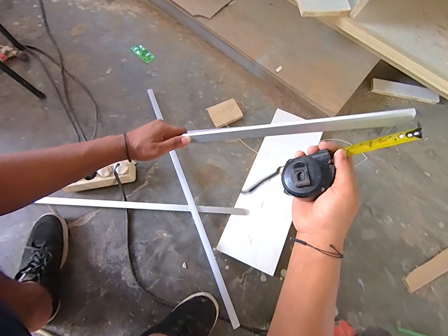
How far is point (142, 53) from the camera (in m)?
0.803
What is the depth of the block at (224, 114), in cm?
73.4
